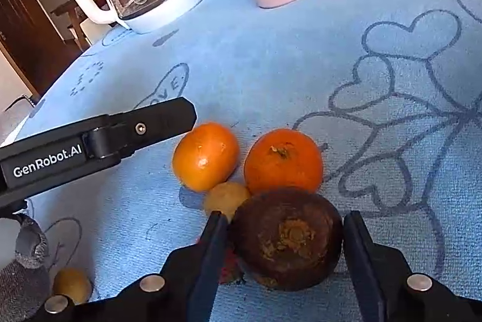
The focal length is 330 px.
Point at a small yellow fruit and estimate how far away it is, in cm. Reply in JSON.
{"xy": [71, 284], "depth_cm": 15.6}
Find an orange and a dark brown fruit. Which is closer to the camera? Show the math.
Orange: at (206, 152), depth ~ 16.9 cm
Dark brown fruit: at (287, 232), depth ~ 11.5 cm
Depths: 11.5 < 16.9
Answer: dark brown fruit
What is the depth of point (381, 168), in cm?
16.3
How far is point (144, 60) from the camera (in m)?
0.356
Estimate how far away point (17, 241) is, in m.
0.111
